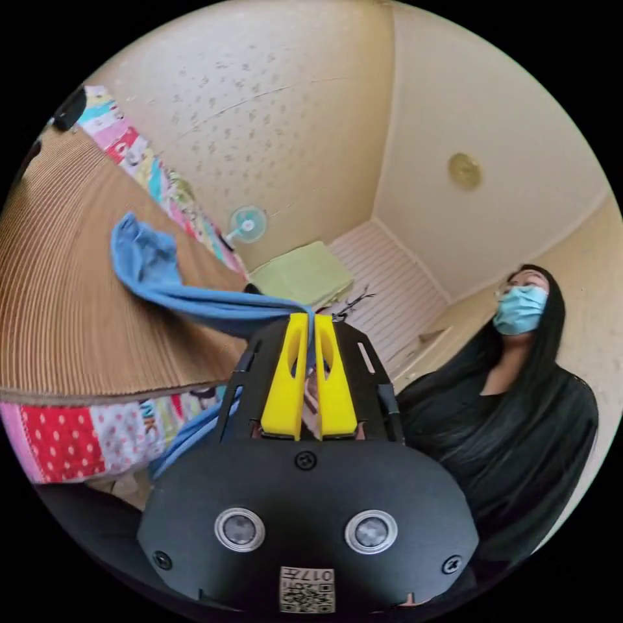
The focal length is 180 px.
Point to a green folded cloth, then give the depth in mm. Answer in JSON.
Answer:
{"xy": [305, 276], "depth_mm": 2709}

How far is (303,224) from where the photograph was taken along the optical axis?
2484 mm

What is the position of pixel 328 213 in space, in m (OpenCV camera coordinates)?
(0.236, -1.584, 2.526)

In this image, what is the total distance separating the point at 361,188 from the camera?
7.830 feet

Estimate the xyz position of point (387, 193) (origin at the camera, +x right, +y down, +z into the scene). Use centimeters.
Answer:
(127.3, -210.8, 256.0)

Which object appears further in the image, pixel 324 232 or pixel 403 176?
pixel 324 232

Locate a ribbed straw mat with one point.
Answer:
[71,305]

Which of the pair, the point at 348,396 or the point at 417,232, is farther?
the point at 417,232

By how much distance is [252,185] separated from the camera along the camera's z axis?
1519mm

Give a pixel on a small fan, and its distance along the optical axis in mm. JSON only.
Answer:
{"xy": [246, 224], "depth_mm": 1610}

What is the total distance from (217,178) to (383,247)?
3053mm

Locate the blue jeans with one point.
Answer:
[146, 259]

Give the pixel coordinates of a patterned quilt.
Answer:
[71, 441]

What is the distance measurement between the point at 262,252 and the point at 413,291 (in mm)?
2754

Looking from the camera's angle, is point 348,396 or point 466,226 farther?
point 466,226

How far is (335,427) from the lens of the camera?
62mm

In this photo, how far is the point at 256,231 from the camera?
169.0 cm

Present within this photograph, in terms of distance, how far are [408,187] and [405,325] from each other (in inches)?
90.75

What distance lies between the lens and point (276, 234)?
235.7 cm

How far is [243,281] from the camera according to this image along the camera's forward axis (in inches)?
57.20

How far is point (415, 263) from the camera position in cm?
322.0

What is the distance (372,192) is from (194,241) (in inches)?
115.66
